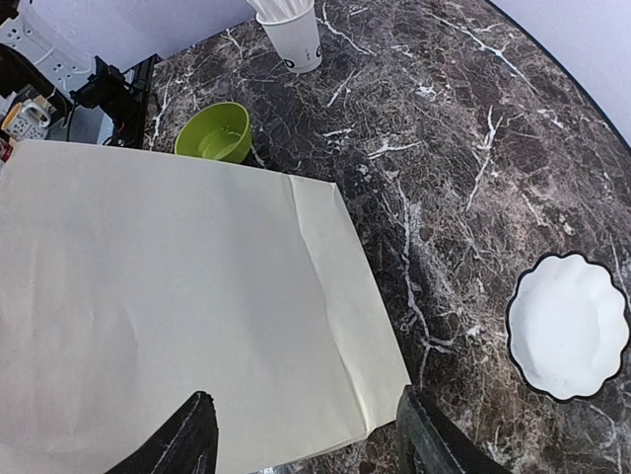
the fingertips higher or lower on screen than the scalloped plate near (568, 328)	lower
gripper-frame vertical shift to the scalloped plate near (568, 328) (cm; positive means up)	-10.4
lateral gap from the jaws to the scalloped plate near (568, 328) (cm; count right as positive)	25.9
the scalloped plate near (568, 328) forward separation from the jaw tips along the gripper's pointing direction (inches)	5.2
